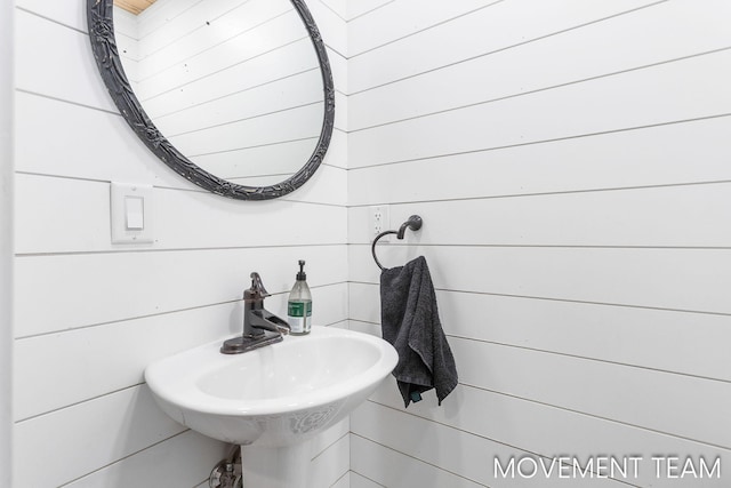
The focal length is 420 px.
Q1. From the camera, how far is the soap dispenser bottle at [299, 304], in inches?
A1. Estimated at 39.3 inches.

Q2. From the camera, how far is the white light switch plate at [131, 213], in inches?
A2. Estimated at 30.2 inches.

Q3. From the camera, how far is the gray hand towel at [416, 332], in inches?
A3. Estimated at 39.4 inches.

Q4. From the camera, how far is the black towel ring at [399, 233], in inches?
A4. Estimated at 43.2 inches.

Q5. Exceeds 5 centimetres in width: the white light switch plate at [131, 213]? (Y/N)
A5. Y

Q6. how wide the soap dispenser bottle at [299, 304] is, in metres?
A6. Around 0.057 metres across.

